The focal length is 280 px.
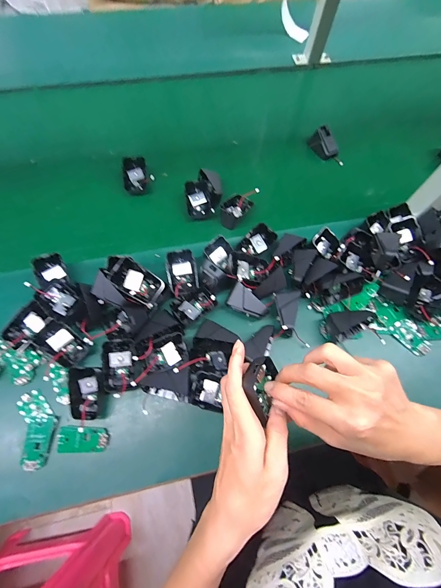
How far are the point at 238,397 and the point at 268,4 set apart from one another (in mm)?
1038

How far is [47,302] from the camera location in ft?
1.321

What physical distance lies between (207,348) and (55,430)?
0.228 m

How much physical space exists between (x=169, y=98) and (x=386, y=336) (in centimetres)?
63.5

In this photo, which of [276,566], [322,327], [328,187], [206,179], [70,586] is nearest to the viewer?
[276,566]

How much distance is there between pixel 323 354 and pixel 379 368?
0.045 m

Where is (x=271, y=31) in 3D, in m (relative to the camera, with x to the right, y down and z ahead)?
(0.147, -0.762, 0.801)

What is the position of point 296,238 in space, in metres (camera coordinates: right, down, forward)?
(0.128, -0.094, 0.465)

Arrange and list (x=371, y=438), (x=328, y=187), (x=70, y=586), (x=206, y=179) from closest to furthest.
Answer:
(x=371, y=438) < (x=206, y=179) < (x=70, y=586) < (x=328, y=187)

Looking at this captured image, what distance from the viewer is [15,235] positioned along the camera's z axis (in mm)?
1234

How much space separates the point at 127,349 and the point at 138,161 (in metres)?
0.364

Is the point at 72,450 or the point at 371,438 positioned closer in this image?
the point at 371,438

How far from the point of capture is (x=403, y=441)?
22.1cm

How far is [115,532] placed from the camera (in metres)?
0.859

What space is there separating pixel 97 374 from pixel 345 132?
1.022 meters

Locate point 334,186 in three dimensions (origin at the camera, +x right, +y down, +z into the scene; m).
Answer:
(0.433, -0.408, 1.045)

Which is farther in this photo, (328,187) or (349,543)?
(328,187)

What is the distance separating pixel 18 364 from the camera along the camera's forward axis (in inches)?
15.51

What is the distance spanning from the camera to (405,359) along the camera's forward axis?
1.409ft

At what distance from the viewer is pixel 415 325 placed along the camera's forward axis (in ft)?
1.452

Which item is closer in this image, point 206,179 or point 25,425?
point 25,425

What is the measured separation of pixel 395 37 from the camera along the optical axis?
1.153m

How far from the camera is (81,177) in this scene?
592 mm
